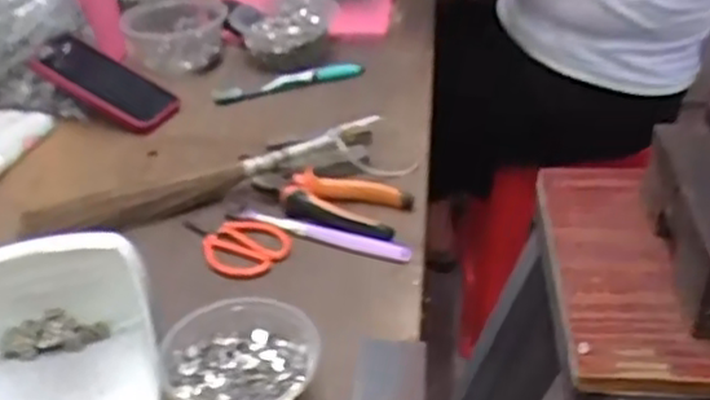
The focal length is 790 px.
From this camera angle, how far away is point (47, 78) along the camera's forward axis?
89.9 cm

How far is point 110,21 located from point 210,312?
1.977 ft

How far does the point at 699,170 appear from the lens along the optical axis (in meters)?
0.725

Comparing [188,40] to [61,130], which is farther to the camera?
[188,40]

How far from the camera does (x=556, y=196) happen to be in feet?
2.660

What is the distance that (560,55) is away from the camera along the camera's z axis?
127.4 centimetres

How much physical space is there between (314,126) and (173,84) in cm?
19.4

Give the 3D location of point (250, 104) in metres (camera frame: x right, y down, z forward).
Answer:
(-0.130, -0.119, 0.979)

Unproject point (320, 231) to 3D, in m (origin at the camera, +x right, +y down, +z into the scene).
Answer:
(-0.031, 0.028, 0.698)

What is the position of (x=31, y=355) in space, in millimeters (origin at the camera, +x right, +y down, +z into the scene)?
(-245, 117, 582)

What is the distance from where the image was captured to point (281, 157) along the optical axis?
0.769 metres

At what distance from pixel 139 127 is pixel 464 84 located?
59.7 cm

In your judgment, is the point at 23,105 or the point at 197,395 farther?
the point at 23,105

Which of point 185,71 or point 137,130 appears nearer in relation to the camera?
point 137,130

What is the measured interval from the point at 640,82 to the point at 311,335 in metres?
0.929

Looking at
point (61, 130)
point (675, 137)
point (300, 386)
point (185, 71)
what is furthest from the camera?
point (185, 71)

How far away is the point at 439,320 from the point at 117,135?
0.931m

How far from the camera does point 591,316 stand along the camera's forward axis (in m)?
0.660

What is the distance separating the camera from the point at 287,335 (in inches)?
21.84

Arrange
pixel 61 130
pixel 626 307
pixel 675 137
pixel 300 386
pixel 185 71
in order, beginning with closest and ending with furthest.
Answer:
pixel 300 386
pixel 626 307
pixel 675 137
pixel 61 130
pixel 185 71

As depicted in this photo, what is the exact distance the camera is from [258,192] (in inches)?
29.61

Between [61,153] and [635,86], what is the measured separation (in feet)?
2.967

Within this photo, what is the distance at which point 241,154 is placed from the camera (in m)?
0.863
